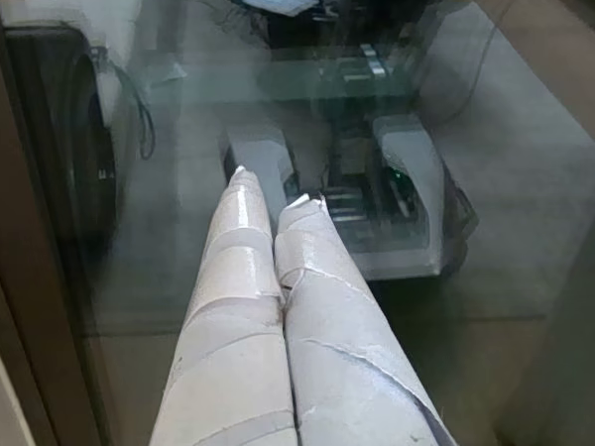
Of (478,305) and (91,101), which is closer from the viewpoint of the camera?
(91,101)

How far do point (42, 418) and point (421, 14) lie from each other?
65.0cm

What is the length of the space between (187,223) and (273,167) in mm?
109

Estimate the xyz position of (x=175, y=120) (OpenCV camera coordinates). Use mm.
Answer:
(-113, -93, 593)

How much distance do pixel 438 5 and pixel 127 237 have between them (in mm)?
368

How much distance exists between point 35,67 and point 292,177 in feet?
0.876

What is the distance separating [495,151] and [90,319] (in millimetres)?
478

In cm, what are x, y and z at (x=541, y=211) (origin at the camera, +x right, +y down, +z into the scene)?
(26.8, -1.0, 75.2)

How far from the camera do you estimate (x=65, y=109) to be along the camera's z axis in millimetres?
558

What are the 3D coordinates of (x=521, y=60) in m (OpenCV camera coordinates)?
(0.201, -0.146, 0.626)

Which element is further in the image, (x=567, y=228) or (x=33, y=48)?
(x=567, y=228)

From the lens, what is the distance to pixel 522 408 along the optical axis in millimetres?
1000

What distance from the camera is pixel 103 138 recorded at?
58.6 centimetres

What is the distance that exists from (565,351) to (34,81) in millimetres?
751

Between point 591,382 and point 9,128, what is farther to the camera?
point 591,382

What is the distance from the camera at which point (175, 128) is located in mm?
599

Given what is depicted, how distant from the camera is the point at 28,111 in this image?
0.546 metres

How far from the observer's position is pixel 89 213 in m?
0.634

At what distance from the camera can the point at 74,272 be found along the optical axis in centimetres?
67.2

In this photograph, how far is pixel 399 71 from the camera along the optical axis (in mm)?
612

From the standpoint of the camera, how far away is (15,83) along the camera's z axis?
52.8cm
